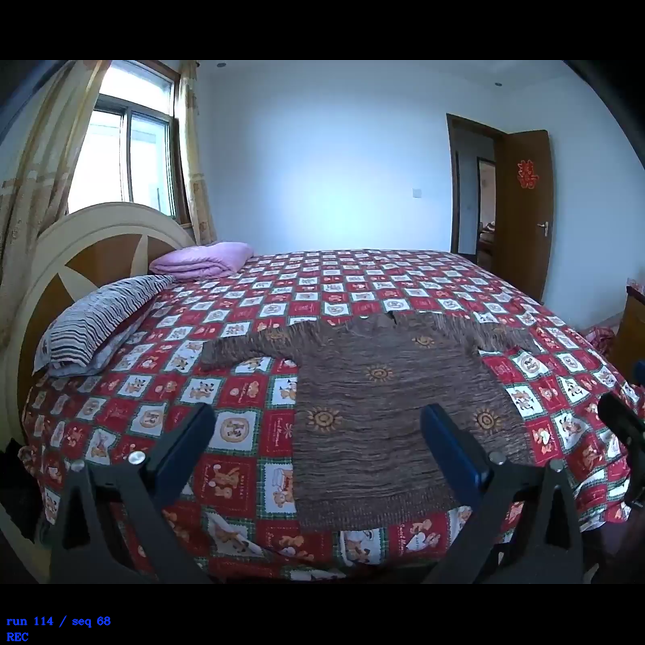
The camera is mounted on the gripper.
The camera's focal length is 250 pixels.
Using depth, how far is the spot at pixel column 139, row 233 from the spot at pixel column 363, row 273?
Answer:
123 centimetres
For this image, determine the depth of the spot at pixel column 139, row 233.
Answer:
104 centimetres
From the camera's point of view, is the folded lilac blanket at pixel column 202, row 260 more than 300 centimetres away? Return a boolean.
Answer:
false
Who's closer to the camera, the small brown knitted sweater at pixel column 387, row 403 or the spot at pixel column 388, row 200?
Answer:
the small brown knitted sweater at pixel column 387, row 403
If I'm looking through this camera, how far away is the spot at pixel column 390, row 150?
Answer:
183 centimetres
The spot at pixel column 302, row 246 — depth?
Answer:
232 centimetres
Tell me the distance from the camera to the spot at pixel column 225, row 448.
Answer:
33 centimetres
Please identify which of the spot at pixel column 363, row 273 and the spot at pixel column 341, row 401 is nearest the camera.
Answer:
the spot at pixel column 341, row 401
